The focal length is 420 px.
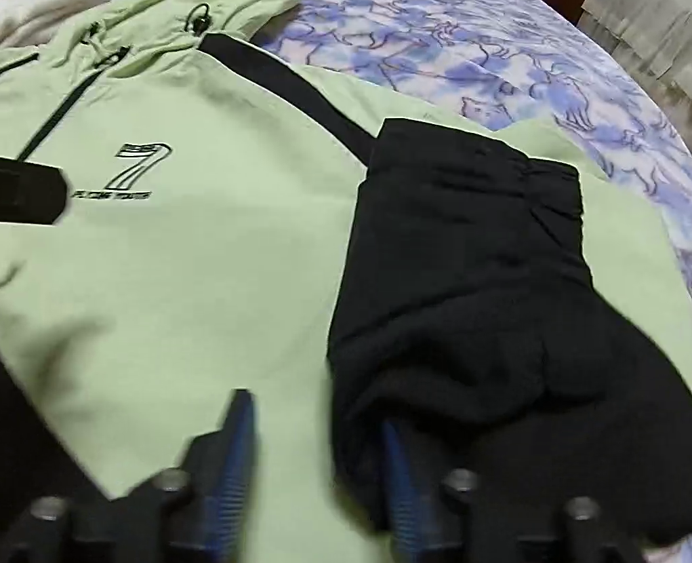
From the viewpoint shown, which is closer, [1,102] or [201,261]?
[201,261]

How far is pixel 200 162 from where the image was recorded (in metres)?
0.207

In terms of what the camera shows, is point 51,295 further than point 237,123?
No

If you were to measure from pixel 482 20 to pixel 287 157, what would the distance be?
1.516 ft

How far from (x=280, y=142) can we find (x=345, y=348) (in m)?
0.144

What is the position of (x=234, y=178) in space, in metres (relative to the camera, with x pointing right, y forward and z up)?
(-0.055, 0.199, 0.052)

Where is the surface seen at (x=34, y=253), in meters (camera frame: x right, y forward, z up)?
(-0.148, 0.159, 0.015)

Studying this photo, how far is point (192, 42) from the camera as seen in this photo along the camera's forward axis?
30.2cm

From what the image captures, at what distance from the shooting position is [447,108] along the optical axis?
0.280 m

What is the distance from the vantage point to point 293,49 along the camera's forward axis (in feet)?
1.080

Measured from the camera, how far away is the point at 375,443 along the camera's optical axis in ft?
0.354

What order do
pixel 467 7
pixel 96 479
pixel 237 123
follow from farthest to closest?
pixel 467 7 > pixel 237 123 > pixel 96 479

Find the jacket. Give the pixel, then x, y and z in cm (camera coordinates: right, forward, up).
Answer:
(191, 267), at (-6.3, 16.1, 0.6)

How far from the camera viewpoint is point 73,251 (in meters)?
0.162

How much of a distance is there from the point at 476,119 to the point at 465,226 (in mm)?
176

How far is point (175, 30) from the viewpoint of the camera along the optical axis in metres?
0.309

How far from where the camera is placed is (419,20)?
0.434 m
